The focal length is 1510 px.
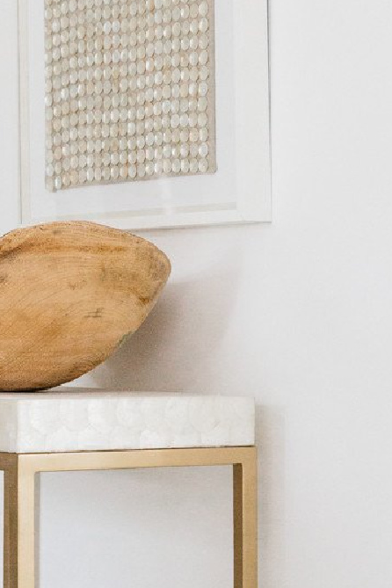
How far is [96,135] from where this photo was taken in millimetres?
2383

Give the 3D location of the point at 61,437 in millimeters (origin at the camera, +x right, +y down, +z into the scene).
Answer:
(-167, 177, 1860)

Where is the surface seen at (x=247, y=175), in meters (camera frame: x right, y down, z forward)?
(0.07, -0.16, 2.09)

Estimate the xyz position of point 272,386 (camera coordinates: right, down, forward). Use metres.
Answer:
(0.11, 0.13, 2.09)

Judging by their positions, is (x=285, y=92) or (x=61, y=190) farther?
(x=61, y=190)

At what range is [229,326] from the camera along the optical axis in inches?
85.2

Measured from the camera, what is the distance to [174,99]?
221 centimetres

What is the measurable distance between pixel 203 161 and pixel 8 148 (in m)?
0.60

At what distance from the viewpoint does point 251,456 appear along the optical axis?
2.03m

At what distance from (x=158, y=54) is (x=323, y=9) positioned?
1.05 feet

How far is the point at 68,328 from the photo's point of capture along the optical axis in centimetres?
204

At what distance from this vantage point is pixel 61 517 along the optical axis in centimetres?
248

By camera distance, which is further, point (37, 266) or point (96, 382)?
point (96, 382)

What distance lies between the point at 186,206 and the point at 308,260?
251 mm

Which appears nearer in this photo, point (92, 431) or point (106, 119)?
point (92, 431)

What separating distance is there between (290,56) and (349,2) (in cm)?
13

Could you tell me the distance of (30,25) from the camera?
2524 mm

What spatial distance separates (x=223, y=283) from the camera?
2.18m

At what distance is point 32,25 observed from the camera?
2.52m

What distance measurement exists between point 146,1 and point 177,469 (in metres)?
0.70

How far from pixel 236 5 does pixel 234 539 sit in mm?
732
